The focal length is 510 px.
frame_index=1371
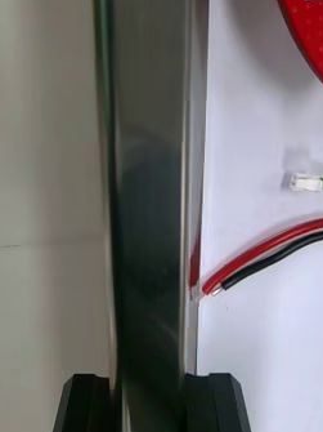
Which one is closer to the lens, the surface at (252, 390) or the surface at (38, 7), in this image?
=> the surface at (38, 7)
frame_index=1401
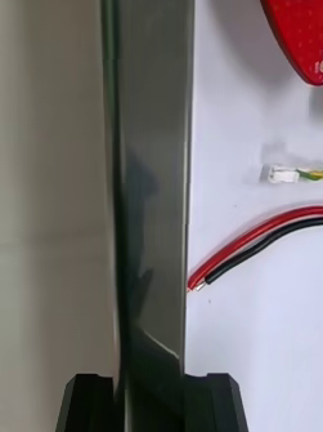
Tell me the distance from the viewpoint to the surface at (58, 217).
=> 0.140 m
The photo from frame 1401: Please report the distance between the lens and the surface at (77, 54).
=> 0.118 m
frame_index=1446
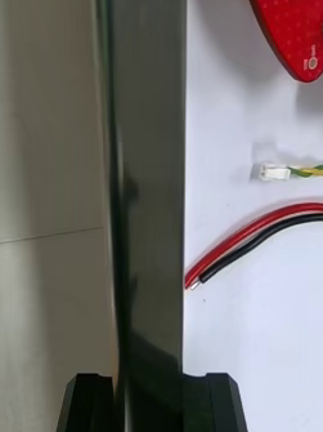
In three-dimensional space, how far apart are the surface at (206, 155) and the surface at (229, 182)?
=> 0.011 m
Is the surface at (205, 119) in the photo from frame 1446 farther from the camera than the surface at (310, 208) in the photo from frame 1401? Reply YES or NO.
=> NO
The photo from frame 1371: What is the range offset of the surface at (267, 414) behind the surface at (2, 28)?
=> 0.083 m
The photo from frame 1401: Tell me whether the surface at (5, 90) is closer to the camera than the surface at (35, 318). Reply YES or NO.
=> YES
